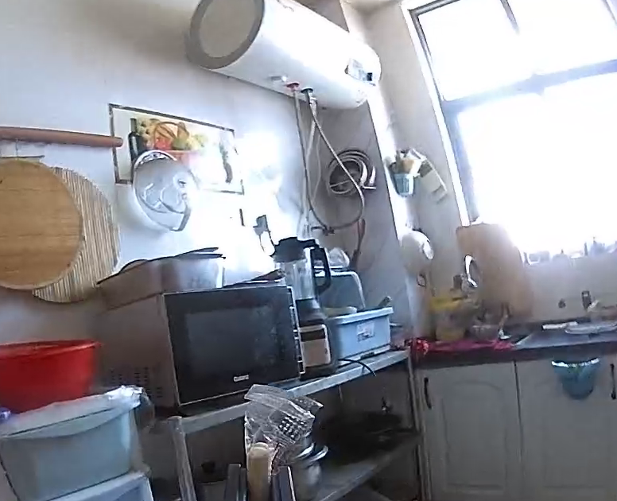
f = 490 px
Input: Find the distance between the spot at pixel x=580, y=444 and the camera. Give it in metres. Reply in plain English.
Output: The z-distance from the camera to the spot at pixel x=580, y=444 is 1.48 meters.
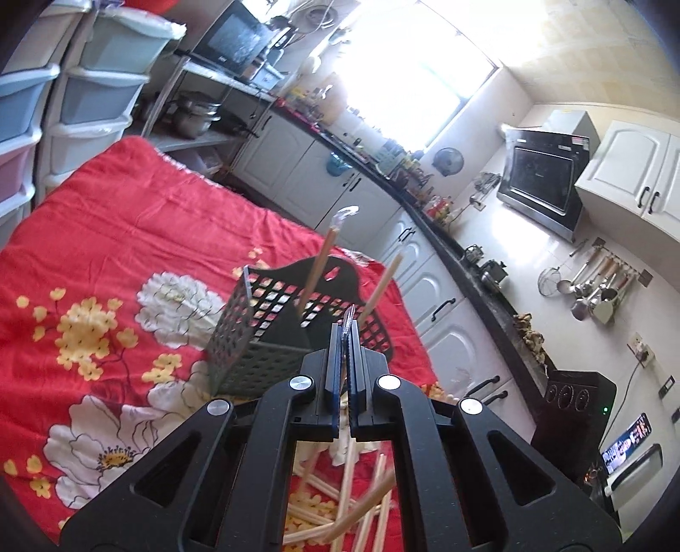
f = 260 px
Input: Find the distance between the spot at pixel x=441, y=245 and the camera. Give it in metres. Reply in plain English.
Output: The z-distance from the camera to the spot at pixel x=441, y=245 is 1.15 meters.
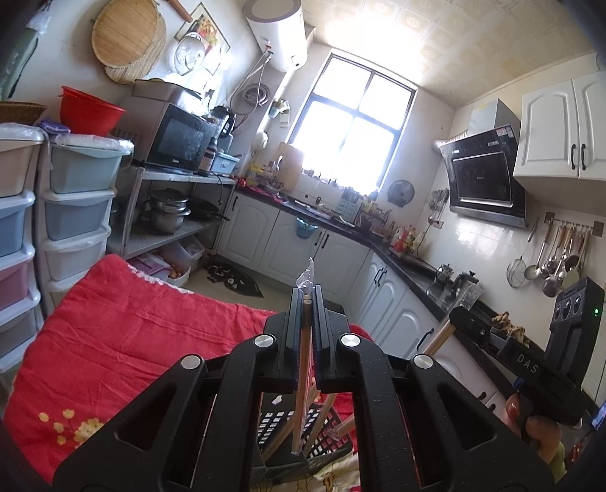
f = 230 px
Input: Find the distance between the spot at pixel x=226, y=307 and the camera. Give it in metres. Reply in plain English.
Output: The z-distance from the camera to the spot at pixel x=226, y=307 is 0.55 meters.
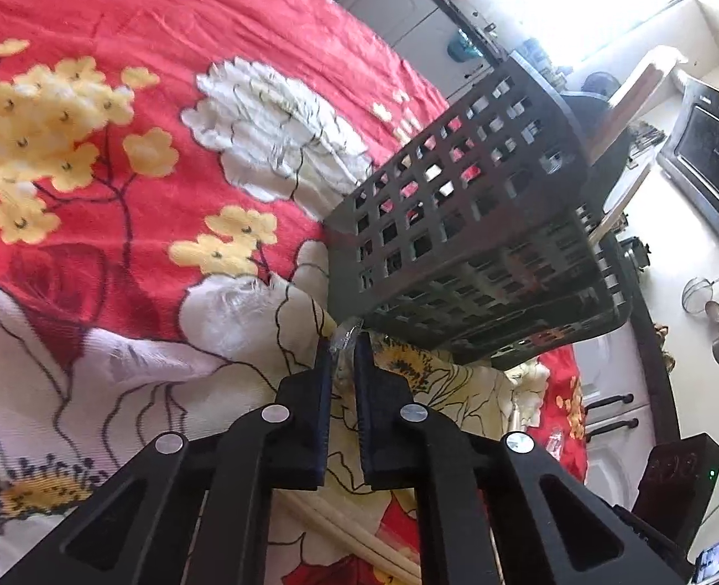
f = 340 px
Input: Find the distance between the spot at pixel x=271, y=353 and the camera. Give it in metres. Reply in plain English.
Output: The z-distance from the camera to the spot at pixel x=271, y=353 is 0.11 meters.
